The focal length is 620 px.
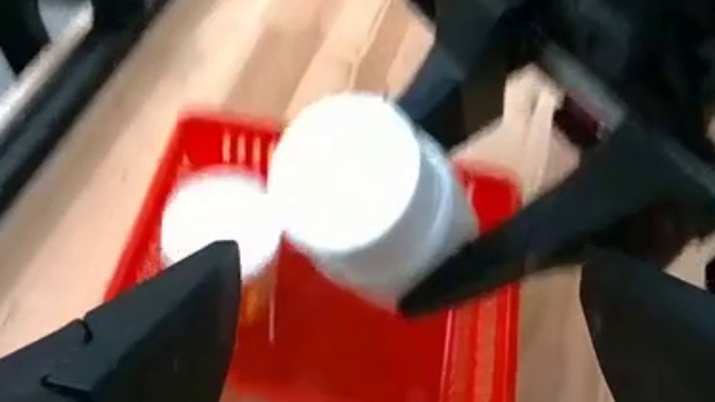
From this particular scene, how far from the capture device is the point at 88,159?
1.038ft

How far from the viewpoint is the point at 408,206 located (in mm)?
128

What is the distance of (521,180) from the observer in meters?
0.340

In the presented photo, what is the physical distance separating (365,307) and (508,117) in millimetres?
148

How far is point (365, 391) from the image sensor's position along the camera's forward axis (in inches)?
10.70

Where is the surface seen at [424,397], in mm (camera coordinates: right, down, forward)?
(29, 85, 273)

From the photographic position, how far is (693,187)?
0.139m

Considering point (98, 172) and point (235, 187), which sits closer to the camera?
point (235, 187)

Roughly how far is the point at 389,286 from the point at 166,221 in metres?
0.111

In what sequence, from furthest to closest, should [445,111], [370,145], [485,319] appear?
1. [485,319]
2. [445,111]
3. [370,145]

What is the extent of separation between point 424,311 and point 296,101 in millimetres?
208

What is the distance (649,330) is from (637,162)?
71 mm

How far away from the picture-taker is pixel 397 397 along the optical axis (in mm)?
272

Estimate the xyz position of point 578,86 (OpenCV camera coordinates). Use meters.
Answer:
(0.066, -0.034, 0.181)

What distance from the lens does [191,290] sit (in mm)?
85

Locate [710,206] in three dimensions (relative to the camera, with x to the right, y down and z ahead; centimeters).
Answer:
(8.0, 0.1, 13.9)

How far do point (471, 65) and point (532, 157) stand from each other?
183 mm

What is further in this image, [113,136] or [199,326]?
[113,136]

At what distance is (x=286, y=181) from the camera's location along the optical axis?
14.1 centimetres

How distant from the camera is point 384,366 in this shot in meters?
0.278

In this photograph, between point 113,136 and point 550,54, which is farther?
point 113,136

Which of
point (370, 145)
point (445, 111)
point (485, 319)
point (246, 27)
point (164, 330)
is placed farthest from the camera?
point (246, 27)
